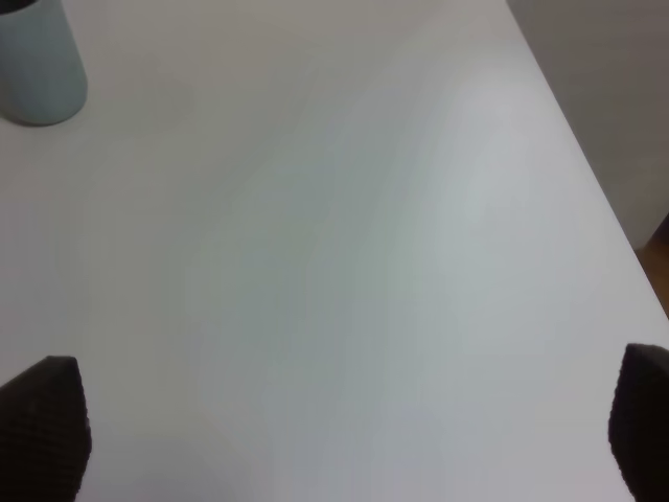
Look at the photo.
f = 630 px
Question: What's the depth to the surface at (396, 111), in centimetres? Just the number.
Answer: 49.7

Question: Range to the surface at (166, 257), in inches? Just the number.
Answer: 15.6

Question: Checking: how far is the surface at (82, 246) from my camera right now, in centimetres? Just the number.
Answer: 40.2

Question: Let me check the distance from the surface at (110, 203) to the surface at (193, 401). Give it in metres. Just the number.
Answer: 0.164

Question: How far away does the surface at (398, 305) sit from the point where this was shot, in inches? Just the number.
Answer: 14.8

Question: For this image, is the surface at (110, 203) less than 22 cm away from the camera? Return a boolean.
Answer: false

